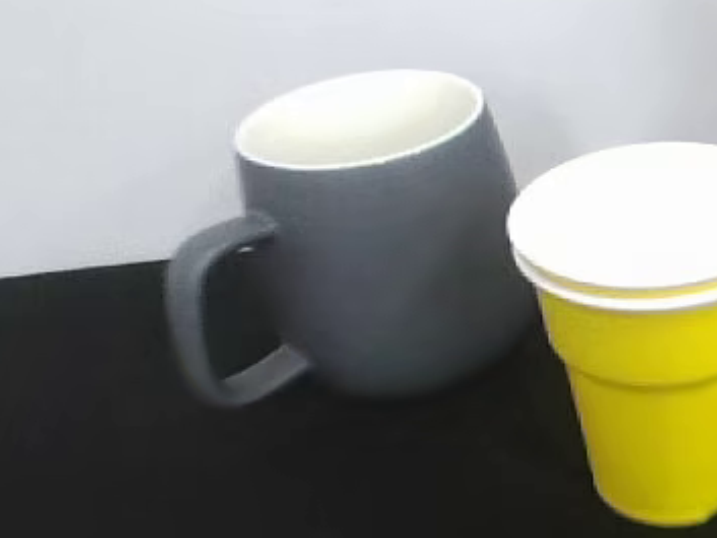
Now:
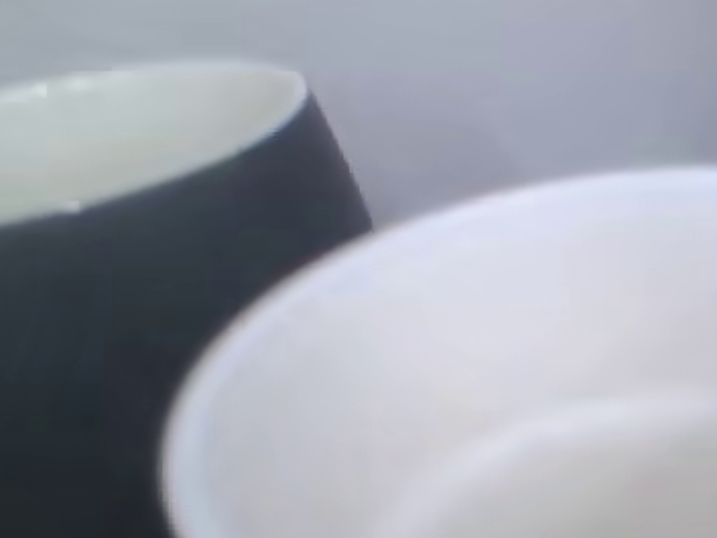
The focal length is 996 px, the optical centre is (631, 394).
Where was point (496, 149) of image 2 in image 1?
[555, 118]
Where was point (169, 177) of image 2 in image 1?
[440, 148]
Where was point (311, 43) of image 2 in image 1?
[448, 57]
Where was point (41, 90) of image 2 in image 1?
[328, 95]
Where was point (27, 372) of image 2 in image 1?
[385, 234]
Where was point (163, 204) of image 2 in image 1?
[438, 160]
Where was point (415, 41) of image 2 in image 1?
[509, 55]
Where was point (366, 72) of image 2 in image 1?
[479, 73]
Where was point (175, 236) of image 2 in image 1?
[442, 174]
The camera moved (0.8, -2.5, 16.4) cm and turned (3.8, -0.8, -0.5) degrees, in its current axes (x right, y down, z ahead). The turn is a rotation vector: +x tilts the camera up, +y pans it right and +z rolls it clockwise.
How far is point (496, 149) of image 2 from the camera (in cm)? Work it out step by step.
In image 1: (555, 118)
Lens distortion: small
Without the rotation = (555, 118) rotated by (-3.8, 0.8, 0.5) degrees = (572, 188)
Disparity in x = 572 - 496 = 76 px
Pixels from centre = 572 - 631 = -59 px
Depth = (focal length * move right - pixels from centre * move ahead) / disparity = (996 * 0.8 - (-59) * 16.4) / 76 = (796.8 - (-967.6)) / 76 = 1764.4 / 76 = 23.2 cm
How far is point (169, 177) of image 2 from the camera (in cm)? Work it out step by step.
In image 1: (440, 148)
Lens distortion: small
Without the rotation = (440, 148) rotated by (-3.8, 0.8, 0.5) degrees = (459, 216)
Disparity in x = 459 - 169 = 290 px
Pixels from centre = 459 - 631 = -172 px
Depth = (focal length * move right - pixels from centre * move ahead) / disparity = (996 * 0.8 - (-172) * 16.4) / 290 = (796.8 - (-2820.8)) / 290 = 3617.6 / 290 = 12.5 cm
